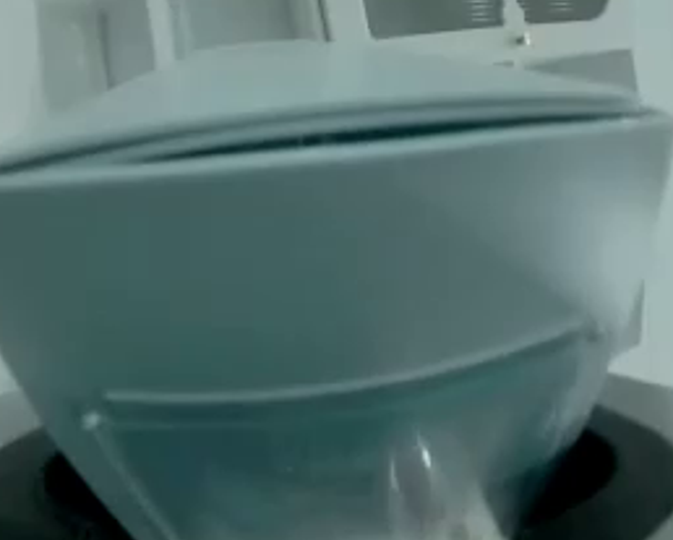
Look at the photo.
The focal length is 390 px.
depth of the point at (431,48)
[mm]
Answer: 528
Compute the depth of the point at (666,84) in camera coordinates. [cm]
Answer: 88
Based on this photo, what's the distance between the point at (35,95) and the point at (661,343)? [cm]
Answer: 172
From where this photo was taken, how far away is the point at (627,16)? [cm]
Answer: 58
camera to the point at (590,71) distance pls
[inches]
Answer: 29
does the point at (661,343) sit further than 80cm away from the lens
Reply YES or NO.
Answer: YES
